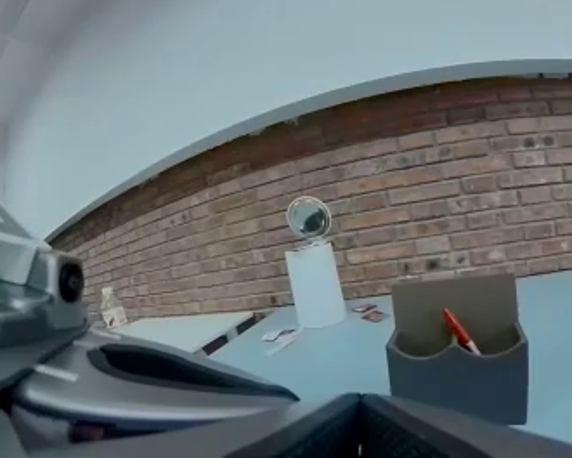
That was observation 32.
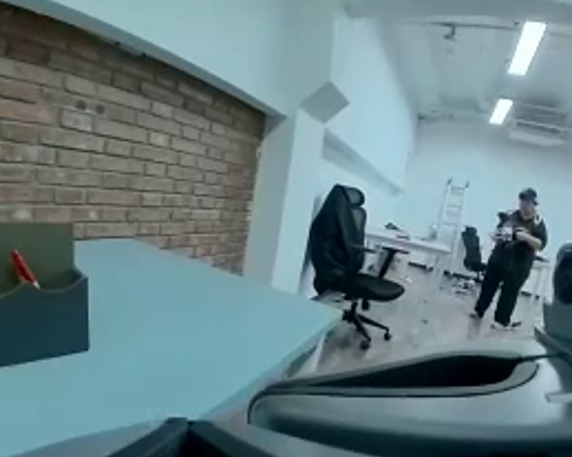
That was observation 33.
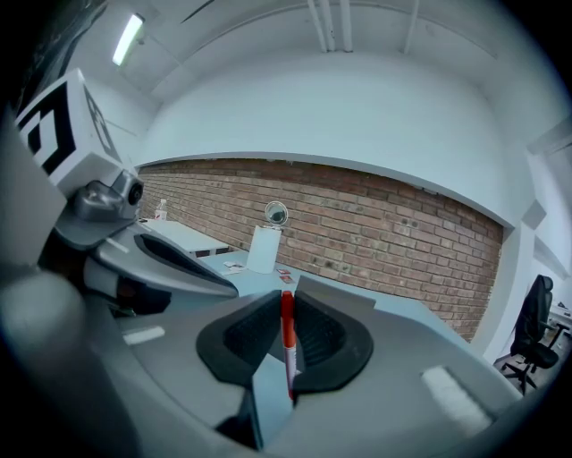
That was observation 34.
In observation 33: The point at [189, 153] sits 132 centimetres from the camera.
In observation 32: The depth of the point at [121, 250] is 144 centimetres.
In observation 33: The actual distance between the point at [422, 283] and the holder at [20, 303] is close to 561 centimetres.
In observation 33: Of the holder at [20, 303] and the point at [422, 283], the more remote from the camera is the point at [422, 283].
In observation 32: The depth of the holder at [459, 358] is 20 centimetres.
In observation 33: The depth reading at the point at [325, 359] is 217 centimetres.
